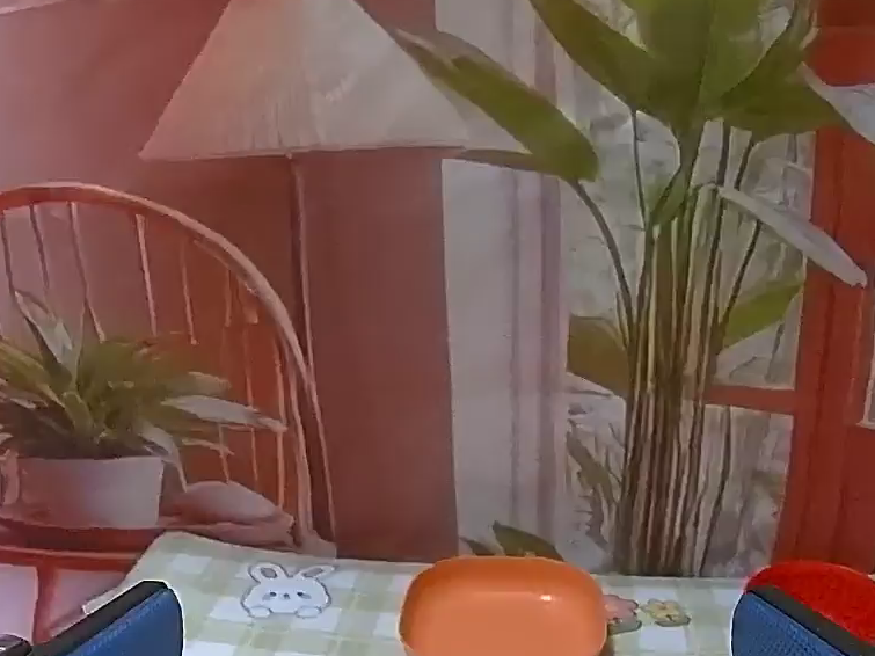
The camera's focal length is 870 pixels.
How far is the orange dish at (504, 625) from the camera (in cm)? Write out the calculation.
Actual span ≈ 15.2 cm
Edge pixels: (400, 625), (606, 625)
Span in pixels = 606 - 400 = 206 px
Distance = focal length · actual span / span in pixels = 870 · 15.2 / 206 = 64.2 cm
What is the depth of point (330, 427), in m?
0.735
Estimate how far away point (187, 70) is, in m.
0.594
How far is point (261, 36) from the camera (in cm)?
58.4
